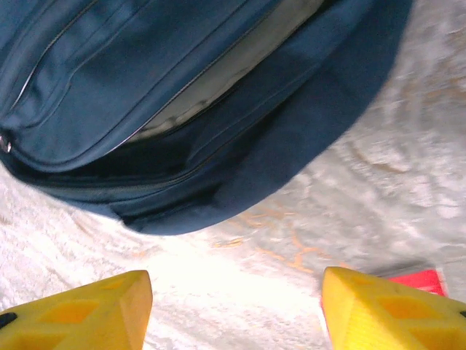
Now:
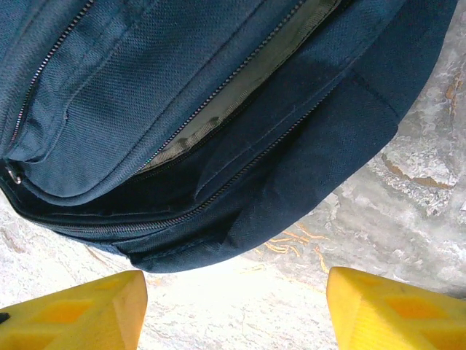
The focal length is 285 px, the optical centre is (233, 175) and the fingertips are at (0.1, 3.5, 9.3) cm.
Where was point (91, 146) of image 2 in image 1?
[89, 111]
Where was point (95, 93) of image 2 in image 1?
[99, 65]
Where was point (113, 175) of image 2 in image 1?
[107, 138]
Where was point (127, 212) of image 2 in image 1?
[124, 176]
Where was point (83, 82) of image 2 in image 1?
[89, 56]
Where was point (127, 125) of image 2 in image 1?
[125, 92]
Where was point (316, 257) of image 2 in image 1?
[289, 232]
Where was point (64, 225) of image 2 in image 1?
[59, 188]
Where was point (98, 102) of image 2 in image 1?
[101, 72]
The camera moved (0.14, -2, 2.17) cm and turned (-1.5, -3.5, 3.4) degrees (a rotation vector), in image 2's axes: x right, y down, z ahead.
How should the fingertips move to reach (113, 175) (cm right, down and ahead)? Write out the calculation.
Match in image 1: (107, 138)
Lens distortion: small
Corrected for the turn = (107, 138) rotated by (1.5, 3.5, -3.4) degrees = (125, 138)
Parallax in y = 138 - 175 = -37 px
Pixels from centre = 138 - 175 = -37 px
Depth = (focal length * move down - pixels from centre * move ahead) / parallax = (285 * (-2) - (-37) * 2.17) / (-37) = (-570 - (-80.29)) / (-37) = -489.71 / (-37) = 13.2 cm
Right of the camera = (x - centre x) * depth / focal length = (113 - 233) * 13.2 / 285 = -5.6 cm
Down from the camera = (y - centre y) * depth / focal length = (175 - 175) * 13.2 / 285 = 0.0 cm
From the fingertips = (right, down, depth) - fingertips = (-5.6, 0.0, 13.2) - (0.1, 3.5, 9.3) = (-5.7, -3.5, 3.9) cm
If I closed now, would that point be between the fingertips? no
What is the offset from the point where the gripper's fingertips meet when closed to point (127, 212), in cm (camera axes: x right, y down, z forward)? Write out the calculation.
Match in image 1: (124, 176)
Lens distortion: small
Corrected for the turn = (124, 176) rotated by (1.5, 3.5, -3.4) degrees = (144, 174)
Parallax in y = 174 - 212 = -38 px
Pixels from centre = 174 - 175 = -1 px
Depth = (focal length * move down - pixels from centre * move ahead) / parallax = (285 * (-2) - (-1) * 2.17) / (-38) = (-570 - (-2.17)) / (-38) = -567.83 / (-38) = 14.9 cm
Right of the camera = (x - centre x) * depth / focal length = (127 - 233) * 14.9 / 285 = -5.5 cm
Down from the camera = (y - centre y) * depth / focal length = (212 - 175) * 14.9 / 285 = 1.9 cm
From the fingertips = (right, down, depth) - fingertips = (-5.5, 1.9, 14.9) - (0.1, 3.5, 9.3) = (-5.6, -1.6, 5.6) cm
If I closed now, would that point be between the fingertips? no
